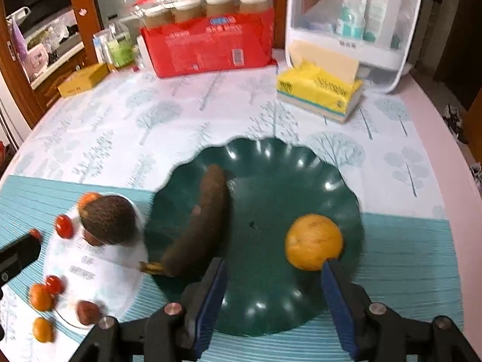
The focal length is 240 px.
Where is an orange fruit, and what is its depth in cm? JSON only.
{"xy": [314, 240], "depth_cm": 20.0}
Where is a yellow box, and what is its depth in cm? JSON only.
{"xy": [101, 69], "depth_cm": 49.2}
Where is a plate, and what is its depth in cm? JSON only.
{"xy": [276, 182], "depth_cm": 28.8}
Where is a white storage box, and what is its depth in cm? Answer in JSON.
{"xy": [383, 52], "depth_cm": 34.5}
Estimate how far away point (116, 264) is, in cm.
22.9
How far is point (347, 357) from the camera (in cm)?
18.6
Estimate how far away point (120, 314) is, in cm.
19.8
